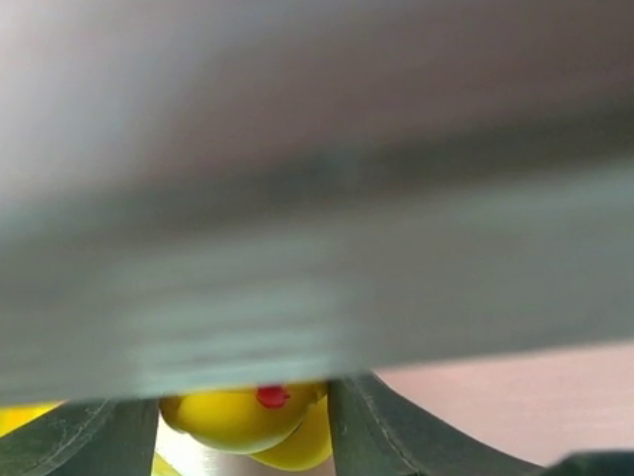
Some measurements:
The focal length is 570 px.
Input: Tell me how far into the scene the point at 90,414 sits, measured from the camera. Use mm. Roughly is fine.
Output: 92
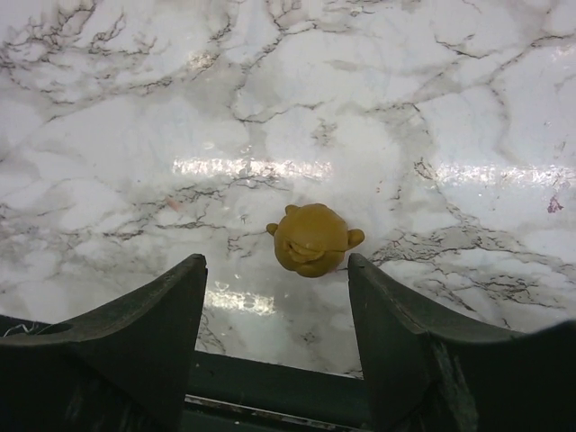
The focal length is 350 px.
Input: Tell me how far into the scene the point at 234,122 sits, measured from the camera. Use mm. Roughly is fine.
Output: 222
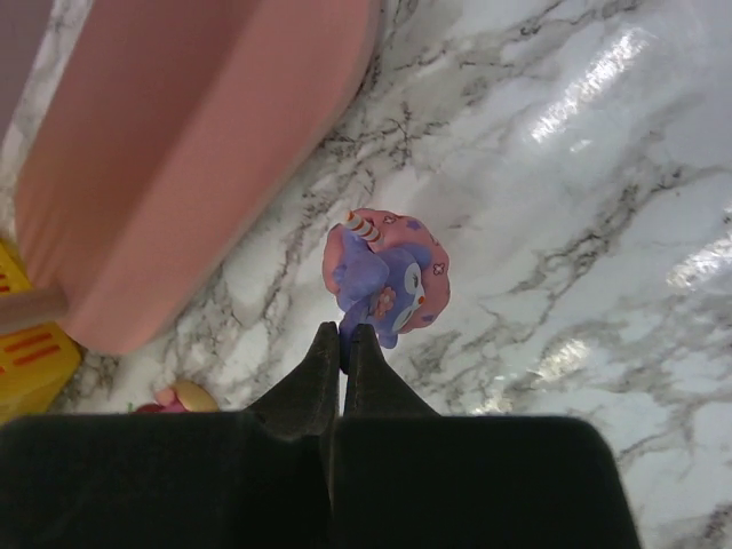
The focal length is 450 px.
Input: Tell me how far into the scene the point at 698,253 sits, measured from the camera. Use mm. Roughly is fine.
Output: 216
